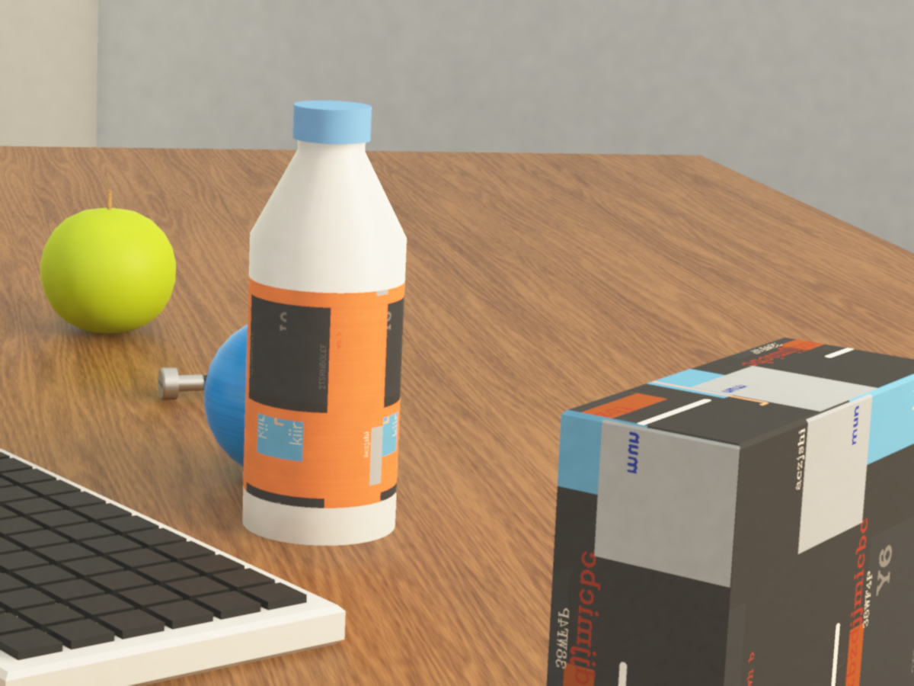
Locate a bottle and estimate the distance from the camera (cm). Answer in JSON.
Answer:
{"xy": [324, 341], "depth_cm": 94.0}

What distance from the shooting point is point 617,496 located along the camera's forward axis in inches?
17.34

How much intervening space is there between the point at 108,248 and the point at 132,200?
0.473m

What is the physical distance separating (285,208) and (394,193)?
892mm

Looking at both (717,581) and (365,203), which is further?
(365,203)

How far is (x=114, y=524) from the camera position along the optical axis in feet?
3.002

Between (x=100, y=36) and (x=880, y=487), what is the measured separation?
13.620 feet

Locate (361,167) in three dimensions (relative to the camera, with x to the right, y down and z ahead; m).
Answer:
(-0.037, -0.067, 0.948)

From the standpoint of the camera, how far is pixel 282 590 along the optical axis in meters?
0.847

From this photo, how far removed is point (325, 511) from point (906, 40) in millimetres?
2715

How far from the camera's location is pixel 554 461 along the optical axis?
1097 mm

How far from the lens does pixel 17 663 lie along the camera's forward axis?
77.3cm

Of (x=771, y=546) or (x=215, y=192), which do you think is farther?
(x=215, y=192)

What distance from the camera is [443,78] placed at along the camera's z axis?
405.2 cm

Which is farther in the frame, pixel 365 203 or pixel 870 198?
pixel 870 198

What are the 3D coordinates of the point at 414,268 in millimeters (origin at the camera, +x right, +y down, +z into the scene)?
(-26, -46, 1540)

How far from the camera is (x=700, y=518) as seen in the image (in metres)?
0.431

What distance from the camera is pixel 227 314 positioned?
1.379 meters
